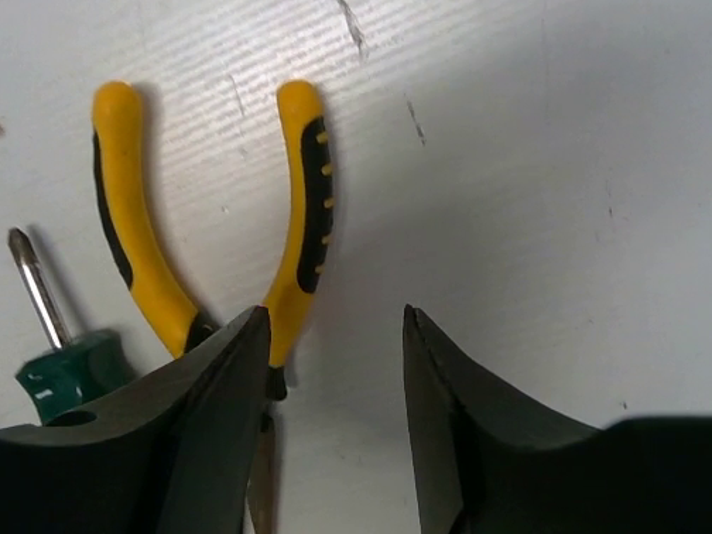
- Estimate depth: the spot at 406,366. Measure in centimeters. Number only.
= 14.1
- the spot at 502,408 further than 4 centimeters from cam
Yes or no?
= Yes.
- I want to know how far the spot at 547,184 is from the camera. Measure in centimeters. Number only.
= 16.3
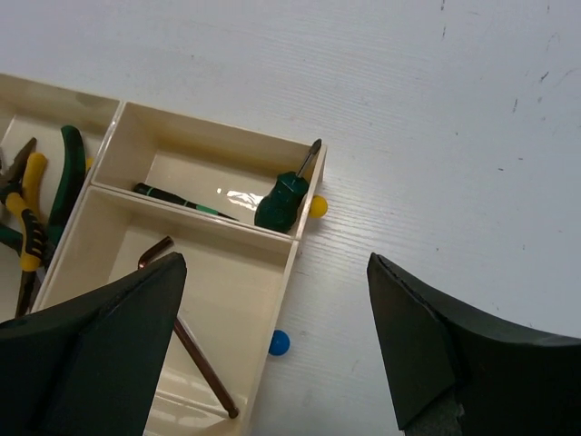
- Estimate depth: the spot at 9,186. Measure in centimeters. Number only.
= 31.8
- the spot at 533,175 further than 20 centimeters from cam
Yes or no?
= Yes.
- I want to know how far the spot at 458,170 is from the camera. Measure in centimeters. Number only.
= 33.0
